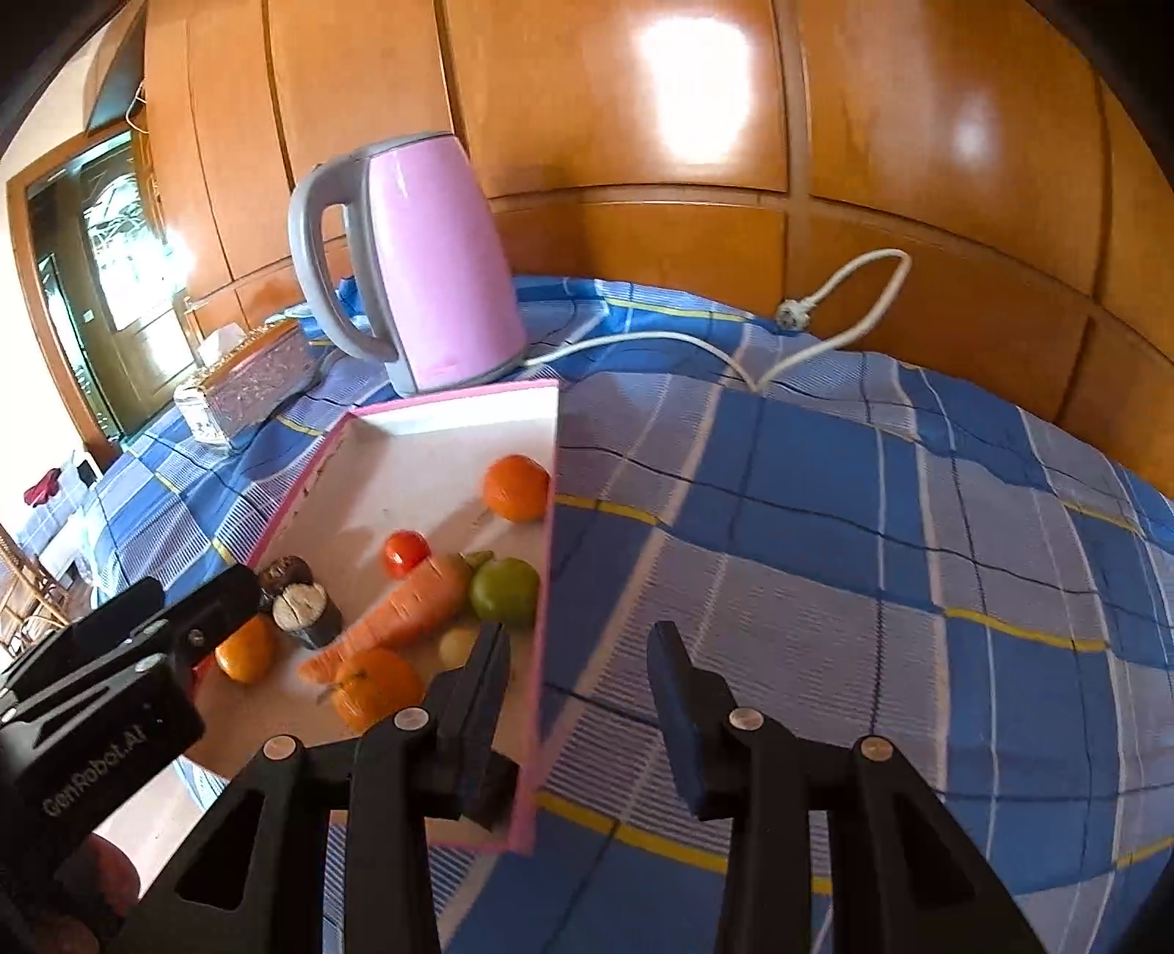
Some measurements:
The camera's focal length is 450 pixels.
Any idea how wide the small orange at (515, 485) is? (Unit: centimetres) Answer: Roughly 3.7 cm.
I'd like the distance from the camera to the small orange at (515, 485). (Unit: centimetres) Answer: It's about 23.9 cm away.
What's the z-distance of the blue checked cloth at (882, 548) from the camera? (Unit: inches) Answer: 8.9 in, roughly.
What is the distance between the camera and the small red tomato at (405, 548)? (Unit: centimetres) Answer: That's 22.4 cm.
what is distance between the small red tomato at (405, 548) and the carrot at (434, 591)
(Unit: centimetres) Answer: Straight line: 3.9 cm.
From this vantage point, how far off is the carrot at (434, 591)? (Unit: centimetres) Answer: About 19.9 cm.
